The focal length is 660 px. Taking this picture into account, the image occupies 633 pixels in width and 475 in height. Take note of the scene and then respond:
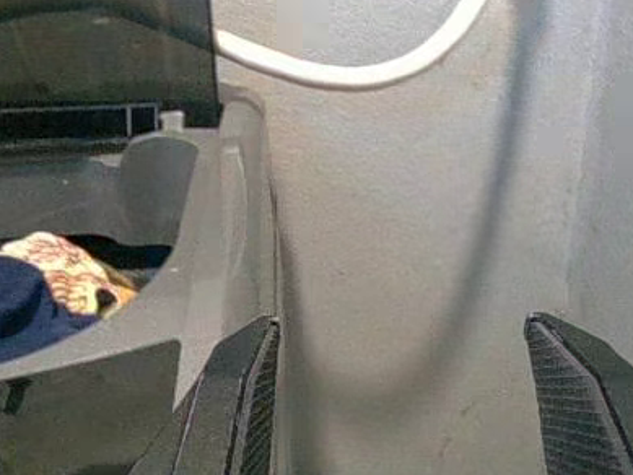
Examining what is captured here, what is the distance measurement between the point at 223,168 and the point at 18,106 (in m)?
0.20

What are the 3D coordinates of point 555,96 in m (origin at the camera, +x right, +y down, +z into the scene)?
(0.234, -0.137, 0.642)

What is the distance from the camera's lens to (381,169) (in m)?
0.67

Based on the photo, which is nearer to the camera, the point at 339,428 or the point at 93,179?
the point at 93,179

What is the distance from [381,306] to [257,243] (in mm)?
392

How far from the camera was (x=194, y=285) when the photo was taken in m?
0.30

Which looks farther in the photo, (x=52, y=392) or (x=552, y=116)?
(x=552, y=116)

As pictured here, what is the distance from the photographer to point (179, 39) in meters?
0.48

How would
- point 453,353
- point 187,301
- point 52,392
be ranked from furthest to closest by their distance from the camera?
point 453,353, point 187,301, point 52,392

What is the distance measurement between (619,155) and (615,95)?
5.5 cm

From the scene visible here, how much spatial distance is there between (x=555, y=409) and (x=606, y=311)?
59.1cm

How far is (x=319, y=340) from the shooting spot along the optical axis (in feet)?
2.46

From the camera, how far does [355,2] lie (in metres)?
0.61

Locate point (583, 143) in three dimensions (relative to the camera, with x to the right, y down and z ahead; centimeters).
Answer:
(26.9, -9.4, 66.0)

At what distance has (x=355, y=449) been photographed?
0.82m

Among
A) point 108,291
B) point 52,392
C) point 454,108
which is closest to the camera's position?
point 52,392

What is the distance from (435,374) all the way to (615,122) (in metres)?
0.34

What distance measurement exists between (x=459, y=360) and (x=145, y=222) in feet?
1.41

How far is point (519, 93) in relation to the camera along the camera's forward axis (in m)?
0.64

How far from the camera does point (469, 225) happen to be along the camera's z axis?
0.70 metres

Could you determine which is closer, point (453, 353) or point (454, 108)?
point (454, 108)

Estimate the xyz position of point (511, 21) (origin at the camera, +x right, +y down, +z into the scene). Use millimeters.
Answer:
(182, -201, 615)

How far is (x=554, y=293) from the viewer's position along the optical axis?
728 mm
